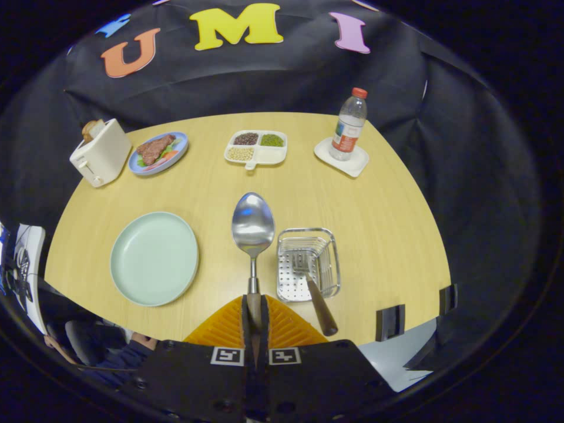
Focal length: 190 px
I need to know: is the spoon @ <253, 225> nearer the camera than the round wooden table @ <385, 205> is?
yes

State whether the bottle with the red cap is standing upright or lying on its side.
upright

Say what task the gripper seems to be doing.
The gripper is holding a spoon over the table, perhaps to scoop or serve food.

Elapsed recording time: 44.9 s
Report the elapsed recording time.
The elapsed recording time is 44.9 seconds.

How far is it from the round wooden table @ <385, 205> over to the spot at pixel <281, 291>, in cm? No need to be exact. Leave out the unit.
33

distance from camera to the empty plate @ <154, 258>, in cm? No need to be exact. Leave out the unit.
30

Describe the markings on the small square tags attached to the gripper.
black-and-white fiducial marker patterns

